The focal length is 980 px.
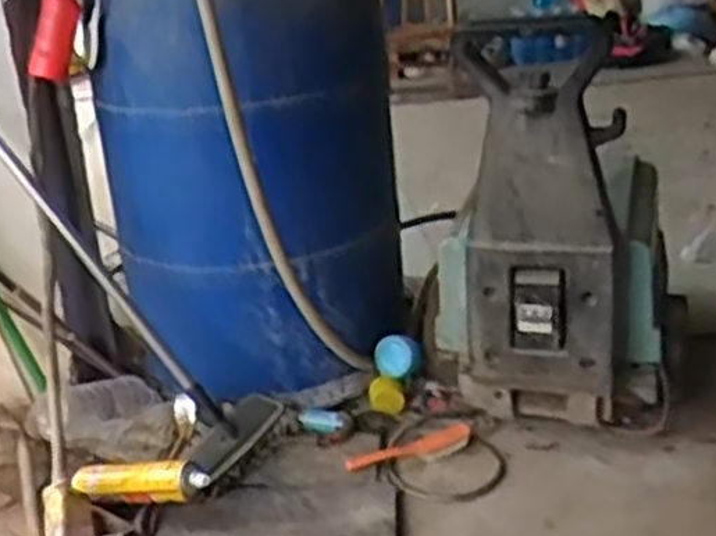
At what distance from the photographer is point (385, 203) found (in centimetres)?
200.4

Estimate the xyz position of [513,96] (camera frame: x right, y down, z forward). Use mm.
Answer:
(231, -255, 1457)

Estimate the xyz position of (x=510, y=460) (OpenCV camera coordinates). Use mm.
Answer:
(265, 335, 1744)

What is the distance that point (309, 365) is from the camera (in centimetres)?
188.6

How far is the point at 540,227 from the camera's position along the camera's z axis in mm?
1586

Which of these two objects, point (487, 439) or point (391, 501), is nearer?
point (391, 501)

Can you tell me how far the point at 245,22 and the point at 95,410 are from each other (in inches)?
31.80

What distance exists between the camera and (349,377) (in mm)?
1935

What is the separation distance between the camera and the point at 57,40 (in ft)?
5.670

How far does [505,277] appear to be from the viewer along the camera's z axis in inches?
64.15

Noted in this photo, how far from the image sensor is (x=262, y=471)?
174.6 cm

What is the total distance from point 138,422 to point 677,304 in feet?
3.375

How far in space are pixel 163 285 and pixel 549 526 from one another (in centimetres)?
87.3

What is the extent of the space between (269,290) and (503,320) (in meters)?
0.426

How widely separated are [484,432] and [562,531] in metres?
0.308

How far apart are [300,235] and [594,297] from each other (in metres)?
0.524

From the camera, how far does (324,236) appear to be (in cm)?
180.9

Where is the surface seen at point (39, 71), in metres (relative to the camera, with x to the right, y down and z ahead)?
(-0.579, -0.358, 1.736)

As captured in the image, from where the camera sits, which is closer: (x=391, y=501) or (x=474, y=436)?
(x=391, y=501)

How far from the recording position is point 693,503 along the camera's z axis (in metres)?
1.567
